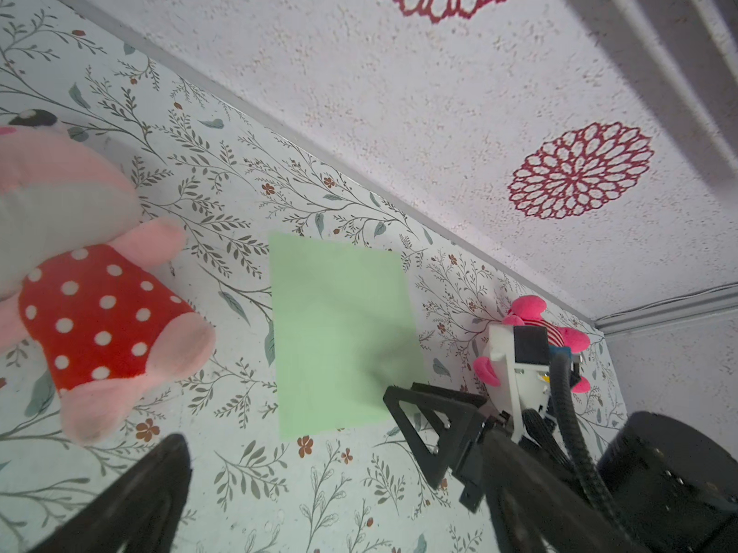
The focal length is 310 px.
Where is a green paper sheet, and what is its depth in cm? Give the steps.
Location: (347, 344)
Edges: (343, 244), (354, 426)
Size in pixels = √((354 - 343)² + (426 - 244)²) = 182 px
Physical size ≈ 19.5 cm
Depth = focal length · physical size / size in pixels = 310 · 19.5 / 182 = 33.2 cm
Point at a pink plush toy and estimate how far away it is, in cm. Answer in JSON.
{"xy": [33, 235], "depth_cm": 17.2}
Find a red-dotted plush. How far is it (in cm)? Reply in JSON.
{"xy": [98, 309], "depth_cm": 18.1}
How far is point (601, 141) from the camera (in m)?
0.411
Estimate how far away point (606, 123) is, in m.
0.391
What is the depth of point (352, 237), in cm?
40.5
